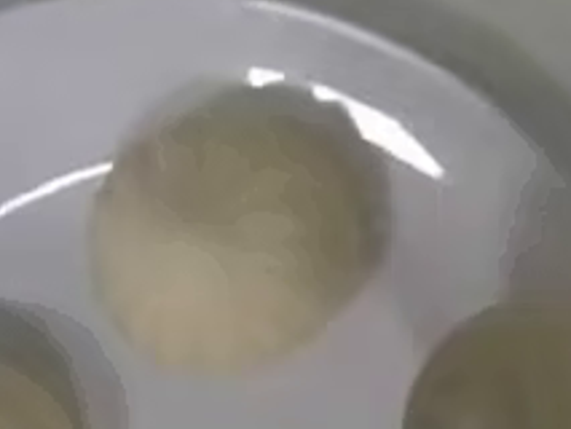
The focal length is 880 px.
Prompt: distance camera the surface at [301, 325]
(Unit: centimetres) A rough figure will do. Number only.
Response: 32

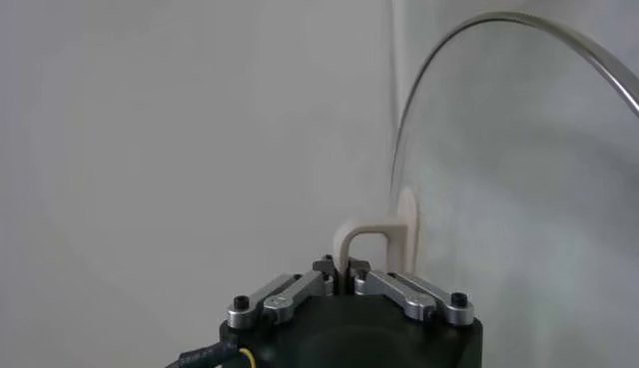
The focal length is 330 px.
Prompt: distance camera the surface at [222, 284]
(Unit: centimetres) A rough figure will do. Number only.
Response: 62

